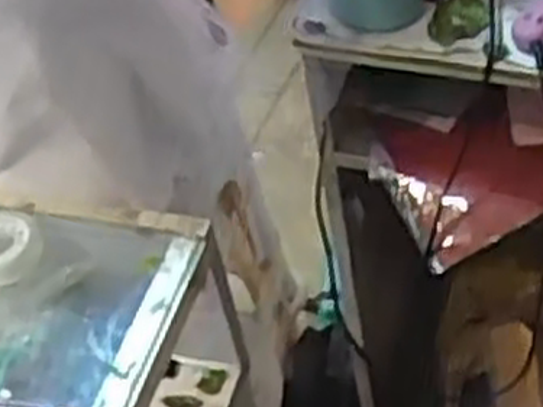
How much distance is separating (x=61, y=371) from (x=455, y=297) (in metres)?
0.745

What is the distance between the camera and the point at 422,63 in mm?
988

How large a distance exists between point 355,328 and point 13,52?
0.581 metres

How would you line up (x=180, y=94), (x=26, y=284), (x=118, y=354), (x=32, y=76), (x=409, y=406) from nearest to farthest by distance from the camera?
(x=118, y=354), (x=26, y=284), (x=32, y=76), (x=180, y=94), (x=409, y=406)

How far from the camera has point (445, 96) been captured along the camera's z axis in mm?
1105

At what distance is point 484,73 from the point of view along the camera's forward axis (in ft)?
3.168

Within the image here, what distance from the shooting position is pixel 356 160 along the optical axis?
3.790 ft

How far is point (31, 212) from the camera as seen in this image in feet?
2.813

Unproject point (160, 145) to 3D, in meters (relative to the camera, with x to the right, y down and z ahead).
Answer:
(-0.107, -0.057, 1.103)

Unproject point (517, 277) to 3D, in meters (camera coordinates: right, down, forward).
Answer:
(0.314, 0.095, 1.403)

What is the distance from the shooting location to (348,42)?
0.997 m

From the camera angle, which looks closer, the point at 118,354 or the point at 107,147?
the point at 118,354

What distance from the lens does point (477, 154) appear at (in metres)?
1.078

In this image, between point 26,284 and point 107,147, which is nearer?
point 26,284

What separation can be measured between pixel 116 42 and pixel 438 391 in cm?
64.2

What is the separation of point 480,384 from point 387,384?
0.120m

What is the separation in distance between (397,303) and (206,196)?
28.9 centimetres

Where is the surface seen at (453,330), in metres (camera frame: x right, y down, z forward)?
(0.233, 0.163, 1.416)

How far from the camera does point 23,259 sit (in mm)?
799

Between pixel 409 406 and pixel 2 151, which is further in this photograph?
pixel 409 406

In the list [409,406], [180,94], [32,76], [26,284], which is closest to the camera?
[26,284]

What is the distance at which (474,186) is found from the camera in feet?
3.500

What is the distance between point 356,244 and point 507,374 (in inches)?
10.02
